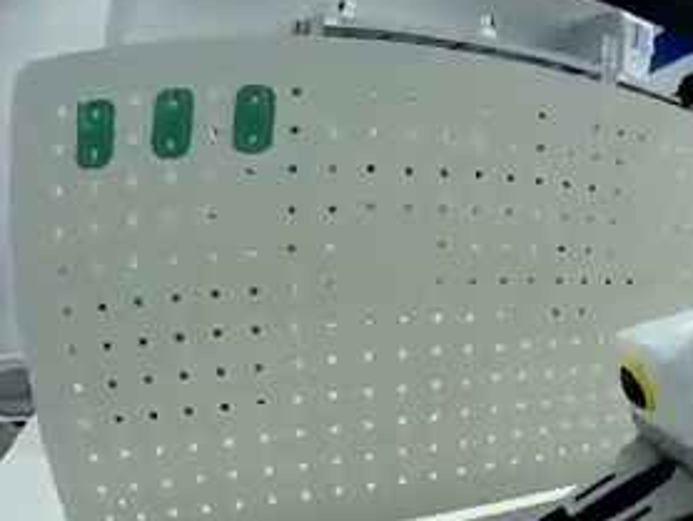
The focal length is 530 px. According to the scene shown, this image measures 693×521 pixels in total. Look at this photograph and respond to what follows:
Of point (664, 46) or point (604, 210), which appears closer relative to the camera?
point (604, 210)

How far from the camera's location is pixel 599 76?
2.426 metres

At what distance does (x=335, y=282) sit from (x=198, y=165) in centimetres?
12.1

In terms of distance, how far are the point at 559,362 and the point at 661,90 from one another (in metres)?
3.000

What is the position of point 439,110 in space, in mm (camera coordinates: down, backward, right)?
(-106, -355, 60)

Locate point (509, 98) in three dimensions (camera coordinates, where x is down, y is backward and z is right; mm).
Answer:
(-124, -364, 112)

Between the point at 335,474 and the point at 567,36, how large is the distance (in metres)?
3.244

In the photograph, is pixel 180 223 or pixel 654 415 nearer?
pixel 654 415

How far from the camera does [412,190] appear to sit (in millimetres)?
357

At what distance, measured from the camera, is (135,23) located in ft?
8.149

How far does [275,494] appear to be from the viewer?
0.360 meters

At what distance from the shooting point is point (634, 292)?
41.0 cm

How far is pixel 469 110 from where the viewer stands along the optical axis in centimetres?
35.9

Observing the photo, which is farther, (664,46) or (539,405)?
(664,46)

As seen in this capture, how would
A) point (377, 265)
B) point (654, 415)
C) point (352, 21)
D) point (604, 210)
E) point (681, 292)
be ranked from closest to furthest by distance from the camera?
point (654, 415) < point (377, 265) < point (604, 210) < point (681, 292) < point (352, 21)

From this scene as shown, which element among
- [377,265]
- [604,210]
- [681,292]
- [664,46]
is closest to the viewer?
[377,265]

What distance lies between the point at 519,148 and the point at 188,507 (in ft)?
1.174

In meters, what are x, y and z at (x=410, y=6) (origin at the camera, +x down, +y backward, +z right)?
(-1.493, -2.796, 0.286)

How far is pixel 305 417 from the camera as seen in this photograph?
35.8 cm

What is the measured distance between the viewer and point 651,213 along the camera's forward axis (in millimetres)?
405

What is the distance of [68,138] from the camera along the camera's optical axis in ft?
0.996

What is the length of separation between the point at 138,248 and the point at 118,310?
0.042 meters

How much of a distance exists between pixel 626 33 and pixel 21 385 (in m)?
3.295
